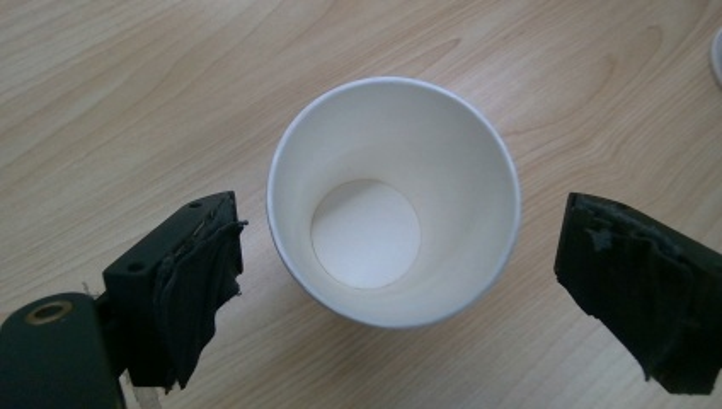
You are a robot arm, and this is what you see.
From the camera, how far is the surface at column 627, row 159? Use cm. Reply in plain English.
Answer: Relative to the camera, the surface at column 627, row 159 sits at a depth of 20.5 cm.
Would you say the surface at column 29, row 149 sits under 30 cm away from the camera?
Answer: yep
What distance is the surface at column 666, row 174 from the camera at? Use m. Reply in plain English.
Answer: The distance between the lens and the surface at column 666, row 174 is 0.205 m.
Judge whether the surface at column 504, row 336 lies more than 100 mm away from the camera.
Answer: yep
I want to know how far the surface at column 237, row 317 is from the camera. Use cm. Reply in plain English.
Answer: Looking through the camera, the surface at column 237, row 317 is about 16.8 cm away.
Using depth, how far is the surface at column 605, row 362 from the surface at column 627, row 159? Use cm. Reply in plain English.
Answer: Going straight from the surface at column 605, row 362 to the surface at column 627, row 159 covers 11.0 cm.
